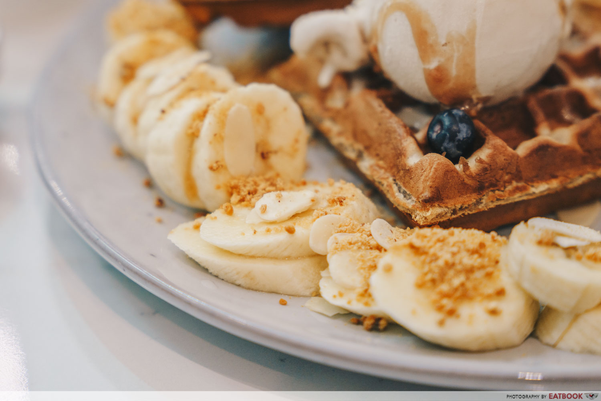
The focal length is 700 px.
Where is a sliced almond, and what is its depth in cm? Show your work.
Position in the image: (239, 141)
Edges: (238, 103), (240, 175)
Apparent span = √((240 - 238)² + (175 - 103)²) = 72 px
True span ≈ 2.0 cm
Distance = focal length · true span / apparent span = 700 · 2.0 / 72 = 19.4 cm
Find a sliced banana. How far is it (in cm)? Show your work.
Position in the image: (285, 231)
Edges: (206, 240), (371, 202)
Apparent span = √((371 - 206)² + (240 - 202)²) = 169 px
True span ≈ 4.4 cm
Distance = focal length · true span / apparent span = 700 · 4.4 / 169 = 18.2 cm
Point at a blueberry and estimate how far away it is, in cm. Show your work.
Position in the image: (452, 134)
Edges: (446, 110), (458, 161)
Apparent span = √((458 - 446)² + (161 - 110)²) = 52 px
True span ≈ 1.4 cm
Distance = focal length · true span / apparent span = 700 · 1.4 / 52 = 18.8 cm
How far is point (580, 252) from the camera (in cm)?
16.1
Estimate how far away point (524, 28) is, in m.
0.193
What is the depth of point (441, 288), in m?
0.156
